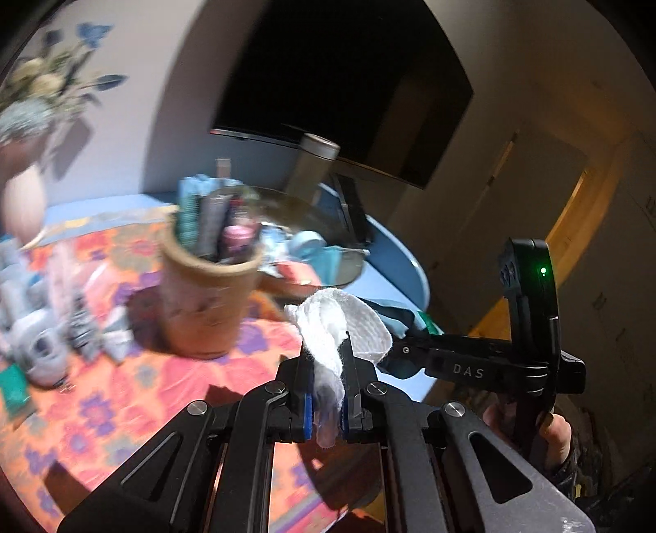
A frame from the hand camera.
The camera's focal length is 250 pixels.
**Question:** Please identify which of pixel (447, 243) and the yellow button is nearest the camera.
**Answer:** Not visible.

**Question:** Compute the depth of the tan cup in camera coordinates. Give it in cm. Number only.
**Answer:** 17

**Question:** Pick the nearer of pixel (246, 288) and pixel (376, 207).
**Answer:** pixel (246, 288)

